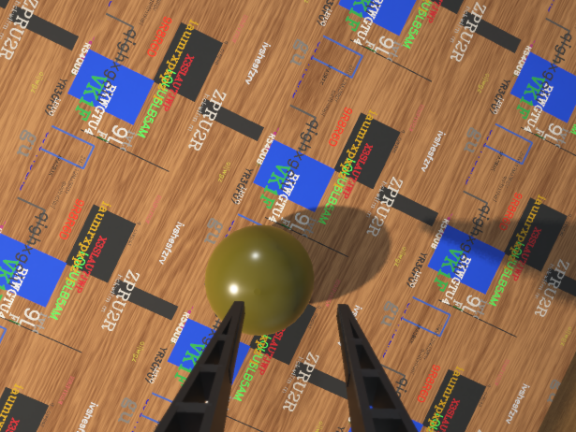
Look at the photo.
What's the depth of point (81,290) in this frame? Use mm.
237 mm
I'm trying to tell which is farther from the camera, point (75,343) or the ball at (260,278).
Point (75,343)
Kindly provide the distance between the ball at (260,278) and point (75,343). Use mm.
170 mm
how far away is point (537,166) from point (7,155)
Use mm.
406 mm
How far does the camera sit from point (224,180)? Use mm.
240 mm
